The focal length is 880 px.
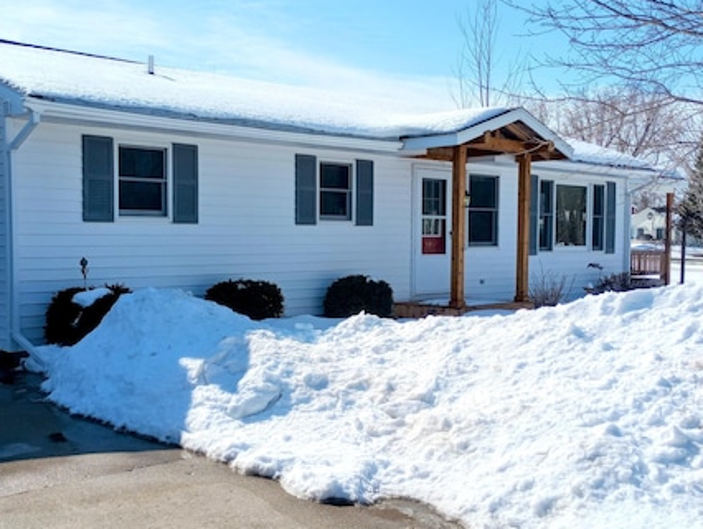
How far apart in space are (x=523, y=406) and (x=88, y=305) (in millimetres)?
6164

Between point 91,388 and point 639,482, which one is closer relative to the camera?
point 639,482

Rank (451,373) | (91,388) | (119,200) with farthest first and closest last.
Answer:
(119,200), (91,388), (451,373)

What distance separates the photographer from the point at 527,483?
5.37 meters

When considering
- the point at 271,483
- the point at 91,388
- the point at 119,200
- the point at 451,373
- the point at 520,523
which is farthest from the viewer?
the point at 119,200

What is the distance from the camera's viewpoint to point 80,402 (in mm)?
8508

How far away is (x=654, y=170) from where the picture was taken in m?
18.3

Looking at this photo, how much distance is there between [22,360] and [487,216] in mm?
9571

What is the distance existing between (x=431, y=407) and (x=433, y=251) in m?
9.52

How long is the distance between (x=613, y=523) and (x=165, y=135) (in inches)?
360

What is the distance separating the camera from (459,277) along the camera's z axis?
15.0 metres

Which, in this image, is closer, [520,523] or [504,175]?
[520,523]

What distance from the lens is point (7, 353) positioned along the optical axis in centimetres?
1099

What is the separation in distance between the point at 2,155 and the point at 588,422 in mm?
8293

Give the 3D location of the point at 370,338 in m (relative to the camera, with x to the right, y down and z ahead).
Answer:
(0.19, 0.76, 8.98)

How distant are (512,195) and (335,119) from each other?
4.58 meters

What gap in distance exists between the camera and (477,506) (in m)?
5.34

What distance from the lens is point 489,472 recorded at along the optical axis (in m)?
5.67

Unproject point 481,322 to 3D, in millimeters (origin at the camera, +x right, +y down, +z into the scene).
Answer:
(1213, 542, 8215)

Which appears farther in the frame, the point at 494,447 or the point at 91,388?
the point at 91,388

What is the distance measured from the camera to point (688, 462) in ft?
17.3

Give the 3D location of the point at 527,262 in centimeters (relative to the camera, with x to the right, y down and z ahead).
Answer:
(327, -3, 1634)

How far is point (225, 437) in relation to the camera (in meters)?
7.00
